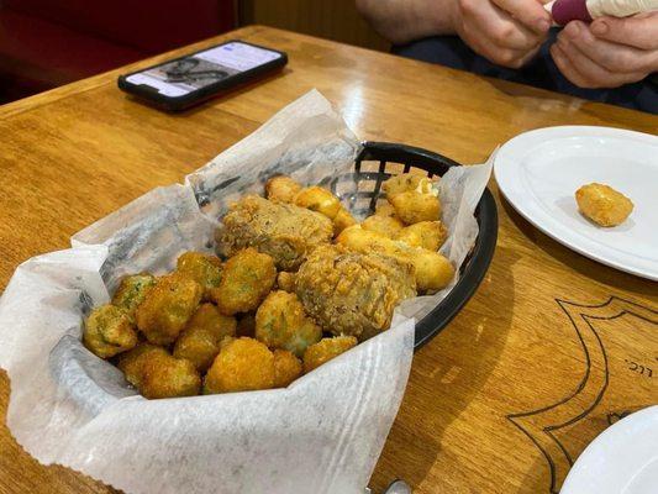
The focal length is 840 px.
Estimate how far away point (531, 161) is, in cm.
56.6
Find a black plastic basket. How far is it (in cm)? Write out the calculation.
Location: (432, 167)
Edge pixels: (368, 142), (472, 293)
Apparent size = √((472 − 368)² + (293 − 142)²) = 183 px
Actual size ≈ 11.0 cm
Distance = focal length × actual size / apparent size = 840 × 11.0 / 183 = 50.5 cm
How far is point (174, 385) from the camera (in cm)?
36.7
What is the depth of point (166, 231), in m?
0.438
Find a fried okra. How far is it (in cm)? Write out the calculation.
Location: (168, 308)
Edge pixels: (147, 339), (190, 278)
Apparent size = √((190 − 147)² + (339 − 278)²) = 75 px
Actual size ≈ 3.5 cm
Distance = focal length × actual size / apparent size = 840 × 3.5 / 75 = 39.2 cm
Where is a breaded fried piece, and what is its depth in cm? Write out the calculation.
Location: (353, 289)
Edge pixels: (296, 288), (415, 292)
Apparent size = √((415 − 296)² + (292 − 288)²) = 119 px
Actual size ≈ 5.6 cm
Distance = focal length × actual size / apparent size = 840 × 5.6 / 119 = 39.5 cm
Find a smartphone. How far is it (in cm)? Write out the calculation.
Location: (203, 74)
Edge pixels: (121, 89), (285, 54)
Apparent size = √((285 − 121)² + (89 − 54)²) = 168 px
Actual size ≈ 13.6 cm
Distance = focal length × actual size / apparent size = 840 × 13.6 / 168 = 68.0 cm
